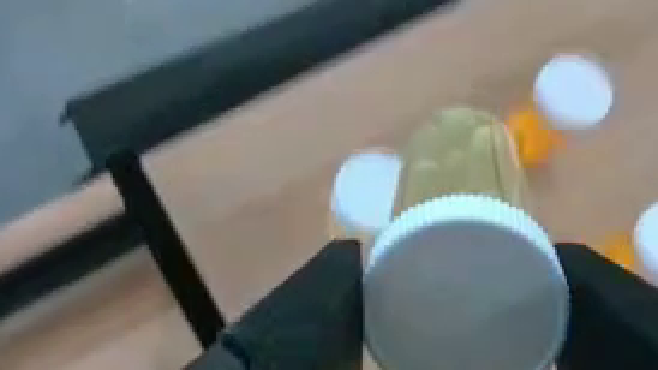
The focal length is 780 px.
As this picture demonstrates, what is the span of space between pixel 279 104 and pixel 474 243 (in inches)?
8.99

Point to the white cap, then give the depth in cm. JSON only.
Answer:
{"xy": [464, 299], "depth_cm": 9.5}

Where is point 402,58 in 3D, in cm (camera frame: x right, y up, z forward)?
(3.1, 5.3, 32.6)

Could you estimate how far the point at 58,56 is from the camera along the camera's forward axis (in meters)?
1.363

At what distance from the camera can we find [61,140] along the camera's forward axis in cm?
132.2

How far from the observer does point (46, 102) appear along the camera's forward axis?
1.339m

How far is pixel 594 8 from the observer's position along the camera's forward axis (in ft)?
1.118

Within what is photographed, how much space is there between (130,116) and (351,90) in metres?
0.857

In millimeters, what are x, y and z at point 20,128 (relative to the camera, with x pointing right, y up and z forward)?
(-504, 95, 1324)

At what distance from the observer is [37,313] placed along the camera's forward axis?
0.429m

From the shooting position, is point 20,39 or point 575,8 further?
point 20,39

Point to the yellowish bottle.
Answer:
[459, 157]

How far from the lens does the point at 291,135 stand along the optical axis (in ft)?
1.023

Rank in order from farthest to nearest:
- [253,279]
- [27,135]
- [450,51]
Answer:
[27,135], [450,51], [253,279]

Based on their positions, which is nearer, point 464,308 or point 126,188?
point 464,308

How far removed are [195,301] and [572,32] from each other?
0.196 metres

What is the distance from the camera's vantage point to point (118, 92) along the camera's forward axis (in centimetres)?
114.8

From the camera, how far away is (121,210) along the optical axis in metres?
0.439

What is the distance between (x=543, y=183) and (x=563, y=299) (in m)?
0.229
